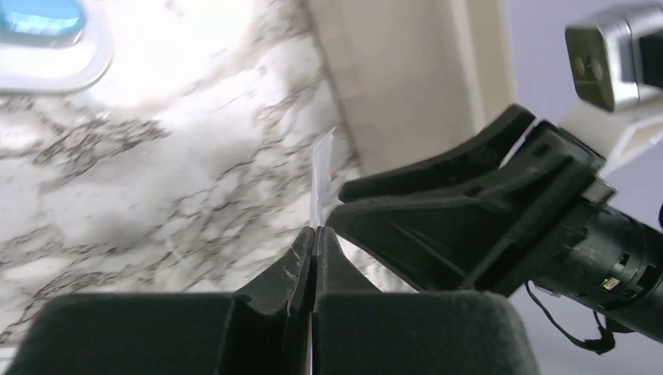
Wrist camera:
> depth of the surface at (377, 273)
16.8 in
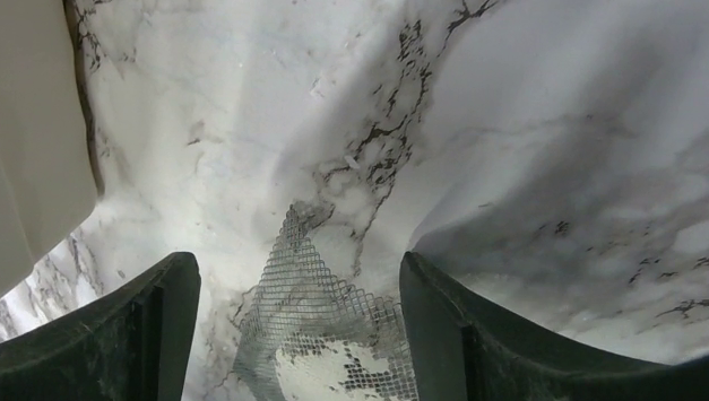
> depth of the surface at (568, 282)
5.2 in
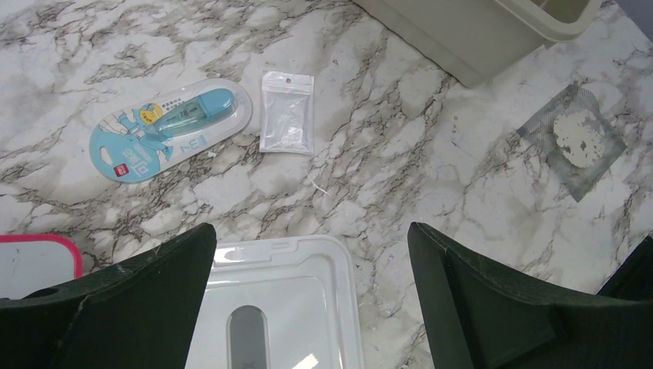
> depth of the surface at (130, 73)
14.1 in
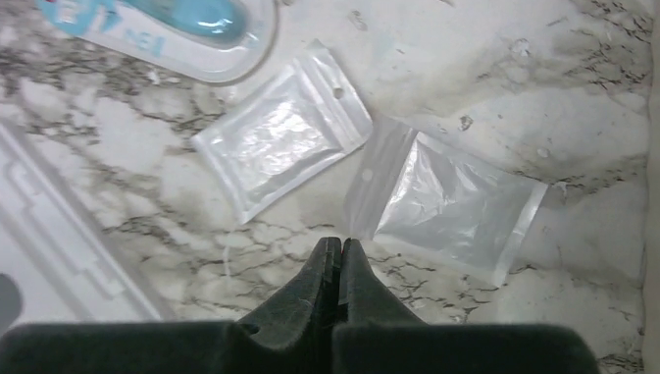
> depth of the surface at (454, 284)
8.8 in
